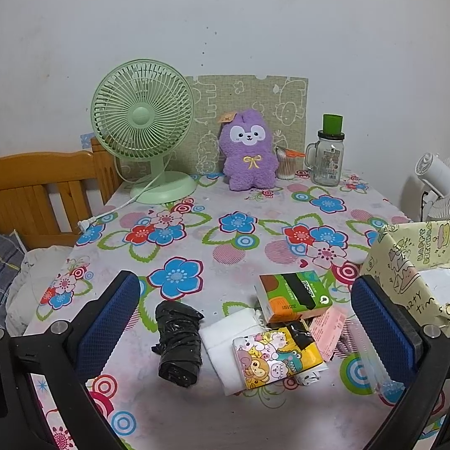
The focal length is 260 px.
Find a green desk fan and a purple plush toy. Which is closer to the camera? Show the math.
Green desk fan: pixel (142, 124), depth ≈ 45.6 cm
Purple plush toy: pixel (248, 153), depth ≈ 62.1 cm
Depths: 45.6 < 62.1
Closer: green desk fan
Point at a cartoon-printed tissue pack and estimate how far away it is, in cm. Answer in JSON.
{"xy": [274, 355], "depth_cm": 20.1}
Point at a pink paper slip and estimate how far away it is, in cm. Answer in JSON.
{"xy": [326, 330], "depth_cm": 25.3}
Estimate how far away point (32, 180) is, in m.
0.634
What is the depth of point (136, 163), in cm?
71.6
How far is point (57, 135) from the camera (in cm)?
63.1
